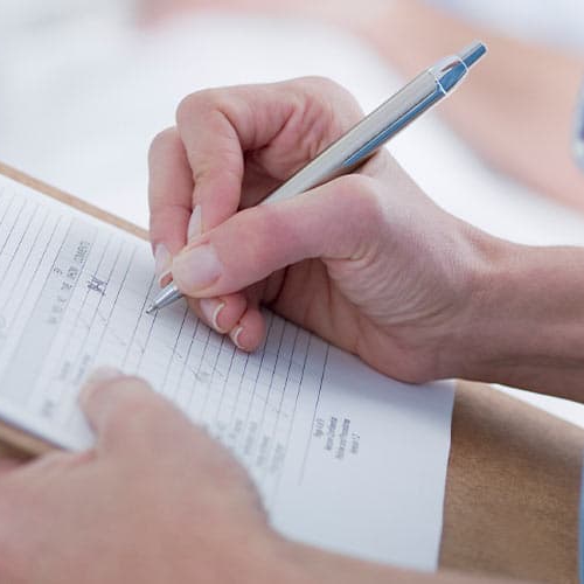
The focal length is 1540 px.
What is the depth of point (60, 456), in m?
0.401
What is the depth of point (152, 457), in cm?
39.5
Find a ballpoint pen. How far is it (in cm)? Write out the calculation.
Position in the image: (365, 137)
Opposite edges: (150, 305), (484, 43)
Span in pixels = √((484 - 150)² + (305 - 43)²) = 424 px
True span ≈ 13.5 cm
Distance = focal length × true span / span in pixels = 1540 × 13.5 / 424 = 49.0 cm
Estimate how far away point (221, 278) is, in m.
0.465
